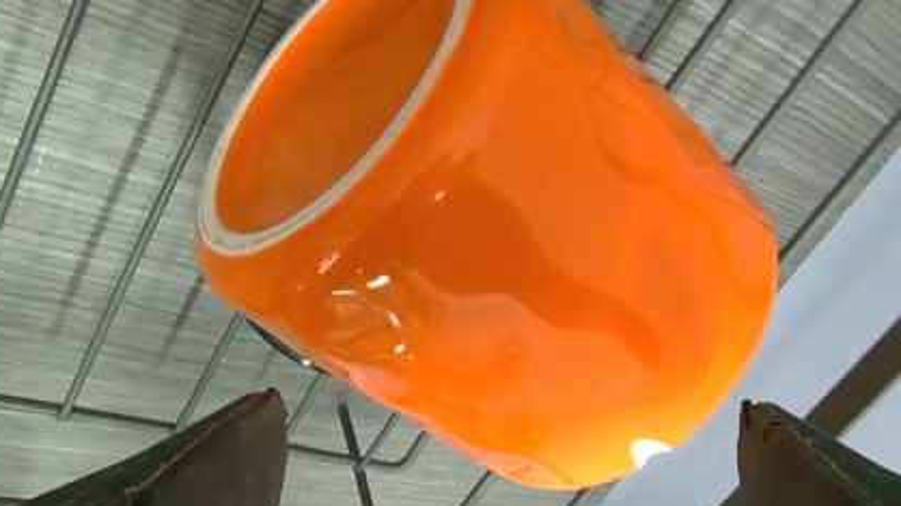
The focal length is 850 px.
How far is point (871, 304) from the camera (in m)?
0.349
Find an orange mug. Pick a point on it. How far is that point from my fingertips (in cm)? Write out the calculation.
Where the fingertips would meet: pixel (509, 411), depth ≈ 14.9 cm
Orange mug: pixel (462, 203), depth ≈ 13.7 cm
Ahead = object depth - fingertip depth = 13.7 - 14.9 = -1.2 cm
Right of the fingertips ≈ -0.7 cm
Down from the fingertips ≈ -3.5 cm
Straight-line distance = √(ahead² + right² + down²) = √((-1.2)² + (-0.7)² + (-3.5)²) = 3.8 cm
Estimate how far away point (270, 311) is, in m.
0.148
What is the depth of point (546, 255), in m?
0.146
